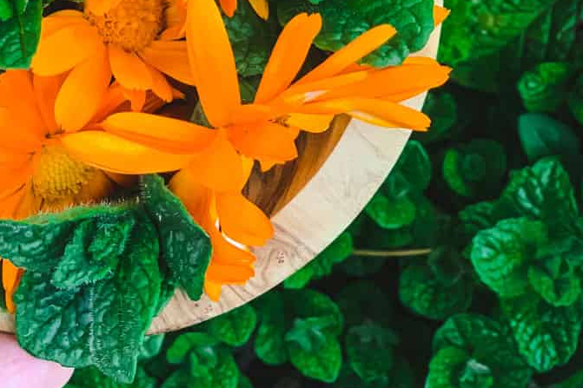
Depth to the fuzzy mint leaf located at (95, 312), please.

0.329 m

Depth to the orange calendula flower located at (255, 125), please.

0.297 m

Depth to the wooden bowl, please.

0.352 m

Please give distance of the fuzzy mint leaf located at (95, 312) from the orange calendula flower located at (255, 125).

0.056 m

